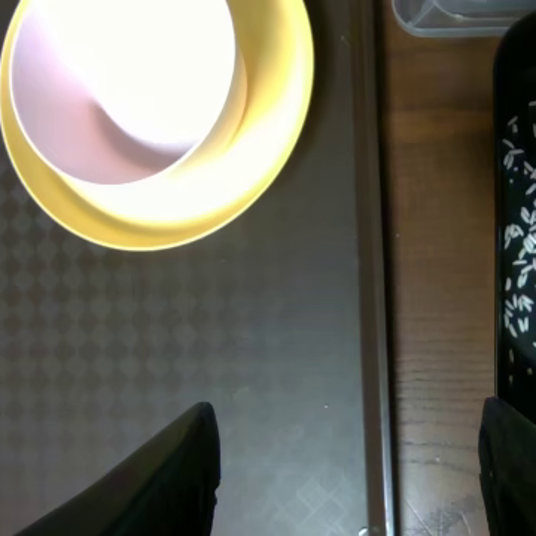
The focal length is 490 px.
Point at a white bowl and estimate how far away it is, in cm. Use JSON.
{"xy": [130, 84], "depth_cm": 27.6}
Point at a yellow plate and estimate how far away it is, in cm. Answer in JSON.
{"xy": [157, 213], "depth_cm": 27.3}
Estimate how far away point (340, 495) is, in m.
0.253
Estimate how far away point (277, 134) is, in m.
0.258
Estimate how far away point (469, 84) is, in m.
0.243
